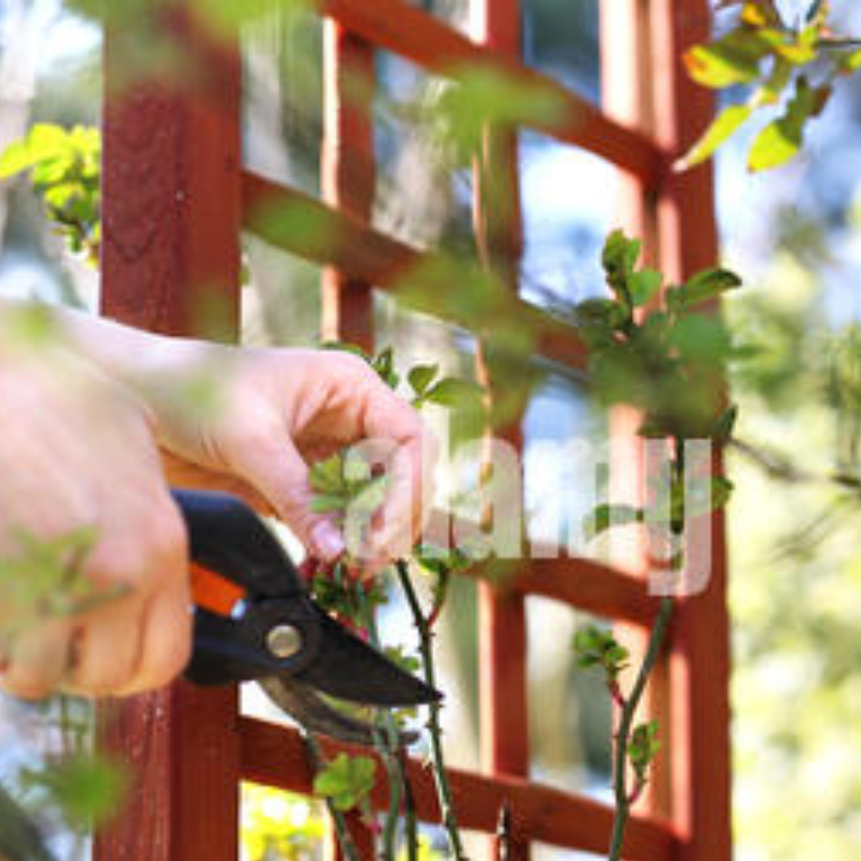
measured depth of the vertical wooden slat @ (348, 328) (cm)	130
the horizontal wooden slat @ (467, 798) camera distance (cm)	129
distance from camera to the pruning shears (cm)	88
distance camera to the thorny stem @ (621, 760) (cm)	101
camera depth of point (774, 39) (cm)	94
point (624, 42) depth value (cm)	158
d(the pruning shears @ (236, 627), the thorny stem @ (621, 760)) (cm)	19
farther-by point (171, 753) vs point (79, 471) (cm)	34
